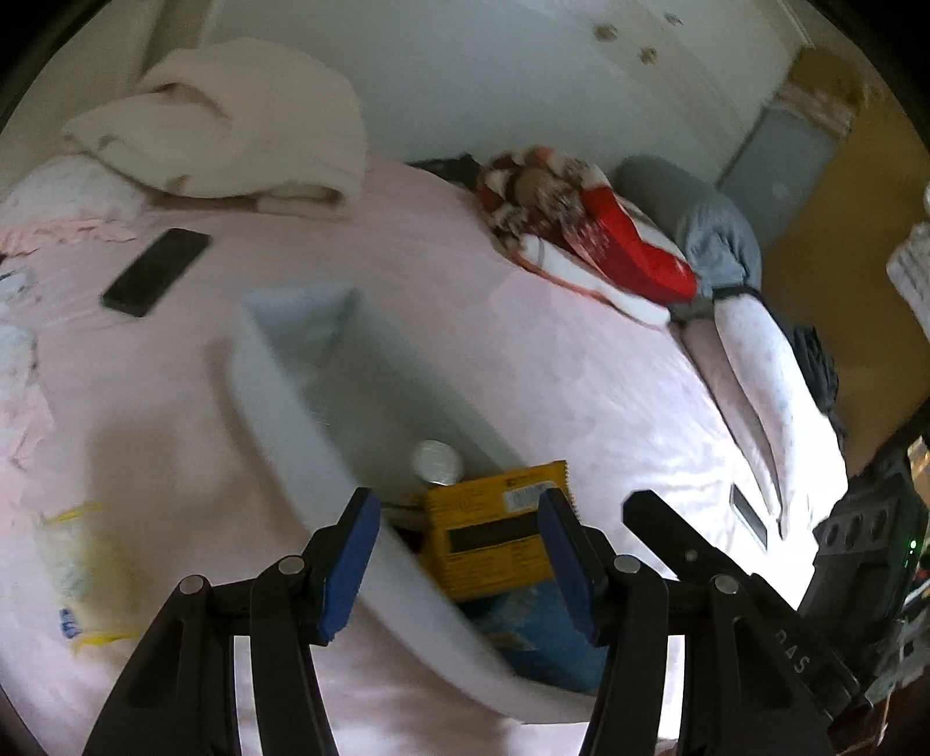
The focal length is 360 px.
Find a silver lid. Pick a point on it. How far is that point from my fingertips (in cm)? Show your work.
Where the fingertips would meet: pixel (458, 496), depth ≈ 13.1 cm
Silver lid: pixel (436, 463), depth ≈ 21.7 cm
Ahead = object depth - fingertip depth = 21.7 - 13.1 = 8.6 cm
Right of the fingertips ≈ -1.4 cm
Down from the fingertips ≈ 0.2 cm
Distance = sqrt(ahead^2 + right^2 + down^2) = sqrt(8.6^2 + (-1.4)^2 + 0.2^2) = 8.7 cm
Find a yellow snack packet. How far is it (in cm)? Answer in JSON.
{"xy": [492, 538], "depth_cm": 17.6}
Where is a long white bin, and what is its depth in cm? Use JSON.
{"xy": [291, 431], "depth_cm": 17.1}
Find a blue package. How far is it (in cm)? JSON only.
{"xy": [541, 634], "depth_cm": 16.6}
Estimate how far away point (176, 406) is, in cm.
23.4
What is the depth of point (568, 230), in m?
0.597
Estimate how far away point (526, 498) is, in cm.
18.6
